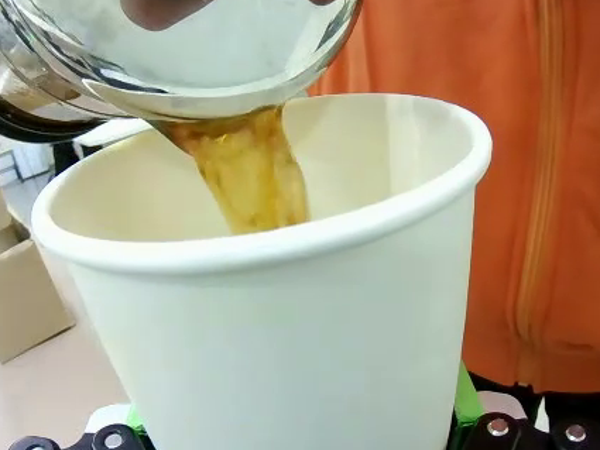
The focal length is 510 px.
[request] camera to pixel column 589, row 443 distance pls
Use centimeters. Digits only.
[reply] 8.7
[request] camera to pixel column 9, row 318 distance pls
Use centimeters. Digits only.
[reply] 39.4
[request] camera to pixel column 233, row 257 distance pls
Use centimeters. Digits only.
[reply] 6.0
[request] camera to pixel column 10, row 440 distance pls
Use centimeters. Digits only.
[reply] 29.8
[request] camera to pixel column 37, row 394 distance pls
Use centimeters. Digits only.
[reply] 34.8
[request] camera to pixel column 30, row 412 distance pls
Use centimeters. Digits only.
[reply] 32.7
